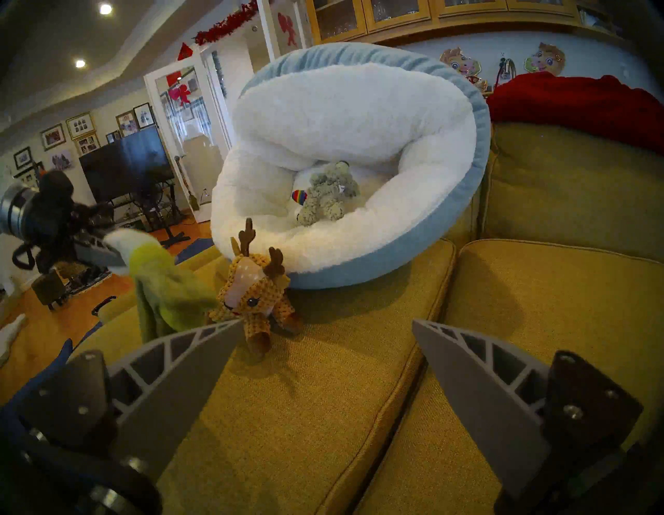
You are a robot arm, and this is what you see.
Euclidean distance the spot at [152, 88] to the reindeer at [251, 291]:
3748 mm
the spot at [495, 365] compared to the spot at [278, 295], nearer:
the spot at [495, 365]
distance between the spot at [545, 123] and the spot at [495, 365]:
568 mm
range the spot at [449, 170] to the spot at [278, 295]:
246 mm
